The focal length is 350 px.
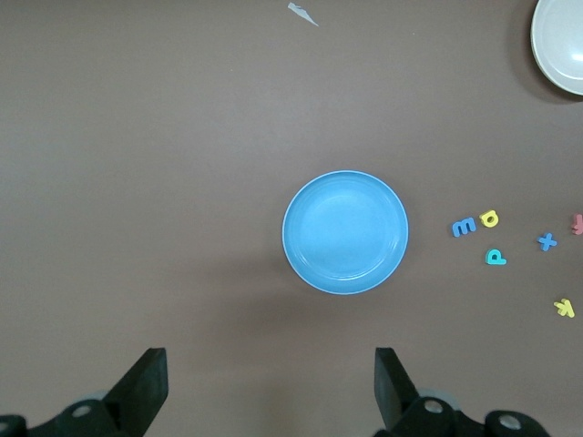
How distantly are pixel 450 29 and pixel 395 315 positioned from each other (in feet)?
1.51

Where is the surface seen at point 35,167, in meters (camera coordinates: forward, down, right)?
(0.562, -0.089, -0.415)

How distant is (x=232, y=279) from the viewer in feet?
1.92

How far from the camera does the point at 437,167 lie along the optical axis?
1.844 ft

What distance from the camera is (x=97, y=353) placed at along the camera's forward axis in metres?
0.60

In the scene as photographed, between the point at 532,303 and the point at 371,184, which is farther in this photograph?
the point at 532,303

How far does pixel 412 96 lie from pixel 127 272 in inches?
21.34

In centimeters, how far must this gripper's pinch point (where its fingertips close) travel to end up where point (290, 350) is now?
46.6

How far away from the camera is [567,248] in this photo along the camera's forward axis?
579 millimetres

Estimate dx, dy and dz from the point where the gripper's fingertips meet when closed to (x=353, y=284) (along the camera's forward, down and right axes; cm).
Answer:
(40.7, 3.8, 10.7)

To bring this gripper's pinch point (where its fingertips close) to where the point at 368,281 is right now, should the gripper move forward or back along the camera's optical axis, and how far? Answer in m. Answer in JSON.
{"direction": "forward", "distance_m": 0.405}

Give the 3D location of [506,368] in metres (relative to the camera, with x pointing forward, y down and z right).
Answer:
(0.606, 0.253, 0.368)

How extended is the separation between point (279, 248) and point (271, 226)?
0.129 feet

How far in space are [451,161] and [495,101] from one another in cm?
11.3

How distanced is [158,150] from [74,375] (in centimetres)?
41.9

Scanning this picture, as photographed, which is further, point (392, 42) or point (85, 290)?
point (85, 290)

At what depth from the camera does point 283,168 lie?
0.56 meters

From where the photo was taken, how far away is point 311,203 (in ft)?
1.84

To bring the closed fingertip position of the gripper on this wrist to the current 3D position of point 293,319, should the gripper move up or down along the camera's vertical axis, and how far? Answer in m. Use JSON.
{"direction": "down", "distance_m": 0.101}

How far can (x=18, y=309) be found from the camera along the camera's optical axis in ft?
1.95

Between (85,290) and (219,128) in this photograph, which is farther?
(85,290)

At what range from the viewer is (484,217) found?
0.57m

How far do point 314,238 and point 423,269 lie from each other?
0.19m

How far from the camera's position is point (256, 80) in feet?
1.79

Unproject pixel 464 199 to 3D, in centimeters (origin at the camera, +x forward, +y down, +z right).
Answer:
(56.9, -3.7, 27.5)
